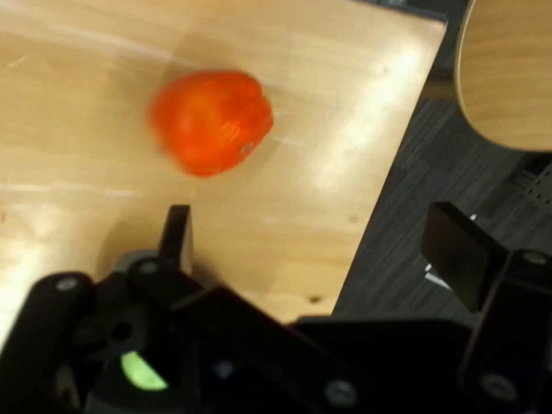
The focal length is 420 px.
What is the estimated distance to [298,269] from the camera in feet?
1.443

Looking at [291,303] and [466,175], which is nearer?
[291,303]

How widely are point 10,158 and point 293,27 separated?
9.60 inches

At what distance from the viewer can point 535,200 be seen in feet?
5.124

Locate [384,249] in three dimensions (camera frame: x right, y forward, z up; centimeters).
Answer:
(40.9, 163.7, -16.1)

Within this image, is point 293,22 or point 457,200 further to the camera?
point 457,200

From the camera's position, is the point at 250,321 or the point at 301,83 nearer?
the point at 250,321

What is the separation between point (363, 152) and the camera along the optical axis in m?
0.388

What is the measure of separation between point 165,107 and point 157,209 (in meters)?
0.109

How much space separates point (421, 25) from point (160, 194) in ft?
0.834

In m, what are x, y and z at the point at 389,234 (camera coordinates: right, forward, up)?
(0.421, 1.608, -0.104)

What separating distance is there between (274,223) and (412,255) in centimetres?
139.4

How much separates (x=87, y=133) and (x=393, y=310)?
5.531ft

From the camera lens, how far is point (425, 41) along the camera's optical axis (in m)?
0.350

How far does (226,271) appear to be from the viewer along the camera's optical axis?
42.2 centimetres

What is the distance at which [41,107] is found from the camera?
30.8cm

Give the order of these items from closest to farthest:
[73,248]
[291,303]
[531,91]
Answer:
[73,248] < [291,303] < [531,91]

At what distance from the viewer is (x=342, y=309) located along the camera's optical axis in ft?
5.717

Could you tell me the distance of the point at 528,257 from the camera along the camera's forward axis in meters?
0.114

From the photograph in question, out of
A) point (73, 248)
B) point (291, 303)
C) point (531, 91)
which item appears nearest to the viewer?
point (73, 248)

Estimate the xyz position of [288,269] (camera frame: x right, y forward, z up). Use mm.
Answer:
(13, 438, -65)

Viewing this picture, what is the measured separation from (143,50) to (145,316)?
256mm

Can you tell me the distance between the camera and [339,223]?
1.386 ft
